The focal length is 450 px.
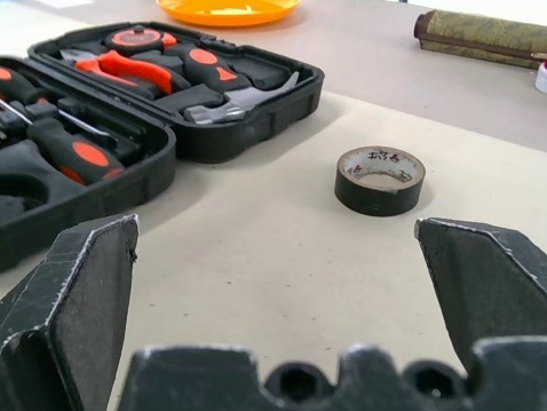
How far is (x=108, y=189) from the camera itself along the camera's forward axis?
24.1 cm

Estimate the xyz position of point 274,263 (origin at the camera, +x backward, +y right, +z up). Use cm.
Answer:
(-23.9, 0.0, -3.1)

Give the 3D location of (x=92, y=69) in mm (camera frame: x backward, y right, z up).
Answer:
(-369, -151, 114)

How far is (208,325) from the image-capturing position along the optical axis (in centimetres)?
20.3

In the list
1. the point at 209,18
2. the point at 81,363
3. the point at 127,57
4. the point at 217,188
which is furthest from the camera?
the point at 209,18

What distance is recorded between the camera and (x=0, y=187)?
0.828ft

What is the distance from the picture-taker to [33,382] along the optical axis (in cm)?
5.7

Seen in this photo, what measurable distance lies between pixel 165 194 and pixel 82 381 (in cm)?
23.1

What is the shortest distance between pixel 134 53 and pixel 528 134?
353mm

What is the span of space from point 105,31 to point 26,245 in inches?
12.53

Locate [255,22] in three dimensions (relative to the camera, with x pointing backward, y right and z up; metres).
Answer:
(-0.610, -0.025, 0.246)

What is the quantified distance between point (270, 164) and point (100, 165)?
0.383ft

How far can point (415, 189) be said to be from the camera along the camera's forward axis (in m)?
0.27

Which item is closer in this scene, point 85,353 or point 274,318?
point 85,353

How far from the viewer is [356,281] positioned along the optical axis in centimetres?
23.0

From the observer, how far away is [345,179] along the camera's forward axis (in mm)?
274

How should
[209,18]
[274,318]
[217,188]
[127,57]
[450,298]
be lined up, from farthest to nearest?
[209,18], [127,57], [217,188], [274,318], [450,298]

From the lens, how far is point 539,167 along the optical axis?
0.33 meters

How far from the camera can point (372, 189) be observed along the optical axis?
264 millimetres

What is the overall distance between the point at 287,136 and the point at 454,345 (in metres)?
0.29

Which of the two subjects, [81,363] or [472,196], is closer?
[81,363]

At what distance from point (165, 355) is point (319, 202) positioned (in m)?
0.23

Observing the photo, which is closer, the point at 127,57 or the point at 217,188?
the point at 217,188
